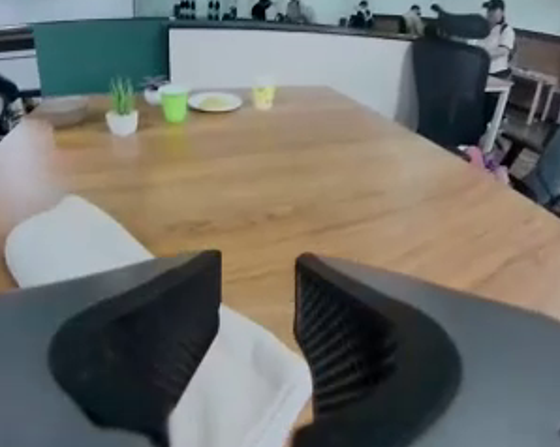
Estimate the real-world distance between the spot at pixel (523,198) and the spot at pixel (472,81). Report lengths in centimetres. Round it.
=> 106 cm
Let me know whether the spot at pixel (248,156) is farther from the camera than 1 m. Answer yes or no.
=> no
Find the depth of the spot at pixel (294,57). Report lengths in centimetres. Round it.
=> 89 cm
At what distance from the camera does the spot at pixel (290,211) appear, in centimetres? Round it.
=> 42 cm
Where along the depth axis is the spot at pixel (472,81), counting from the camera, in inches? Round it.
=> 46 in
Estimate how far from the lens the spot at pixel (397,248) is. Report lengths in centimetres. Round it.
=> 38 cm
